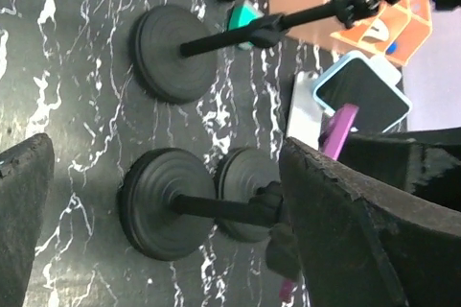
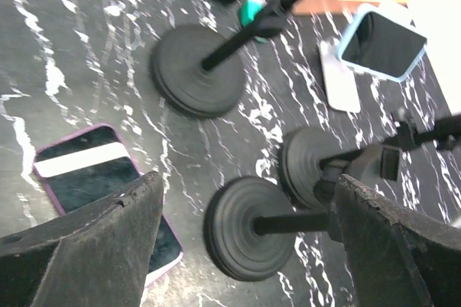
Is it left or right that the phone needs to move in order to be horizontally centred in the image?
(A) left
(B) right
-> A
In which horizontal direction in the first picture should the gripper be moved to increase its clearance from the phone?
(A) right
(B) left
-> B
